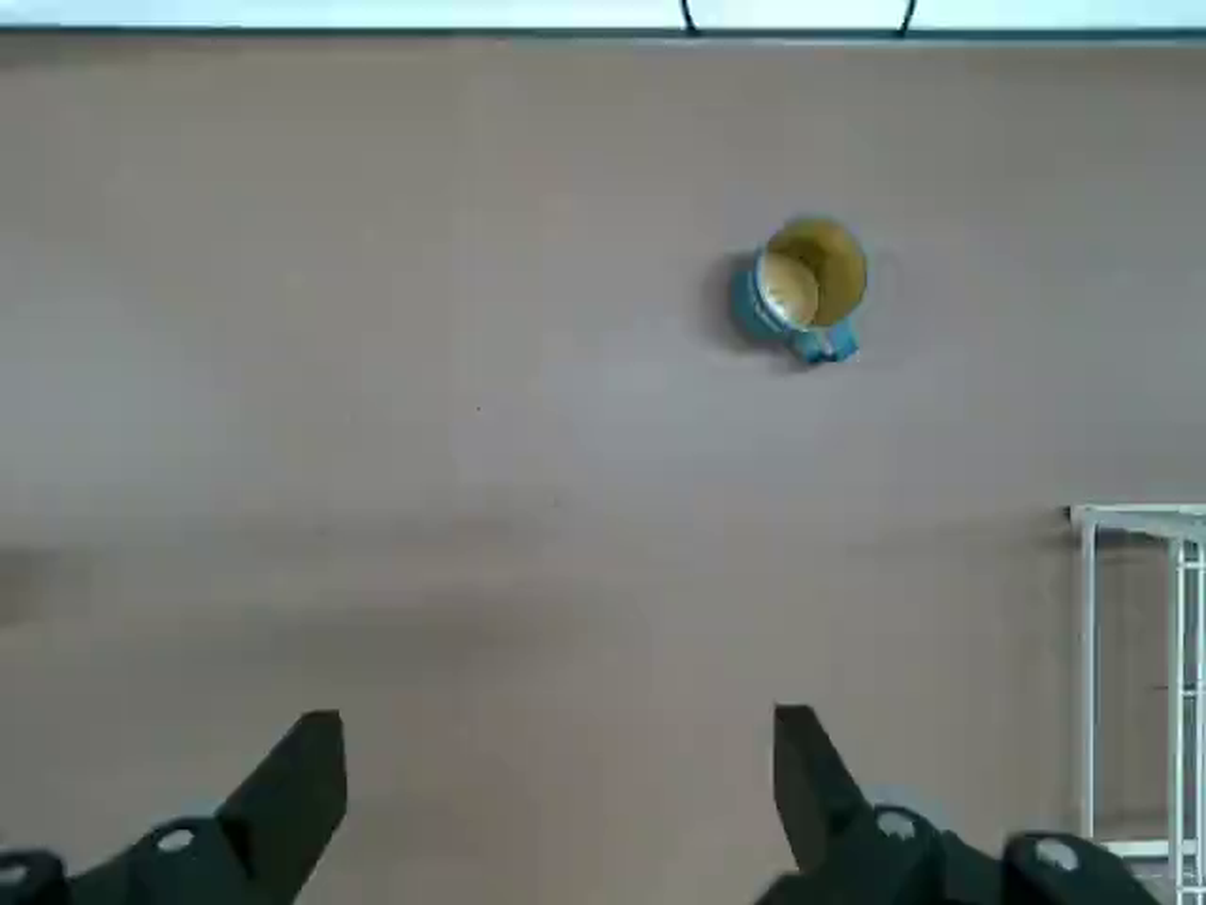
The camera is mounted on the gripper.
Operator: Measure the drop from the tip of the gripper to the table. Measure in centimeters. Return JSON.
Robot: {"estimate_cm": 43.5}
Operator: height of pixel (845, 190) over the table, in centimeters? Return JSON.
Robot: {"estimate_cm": 0.0}
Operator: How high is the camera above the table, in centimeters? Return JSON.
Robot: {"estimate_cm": 58.9}
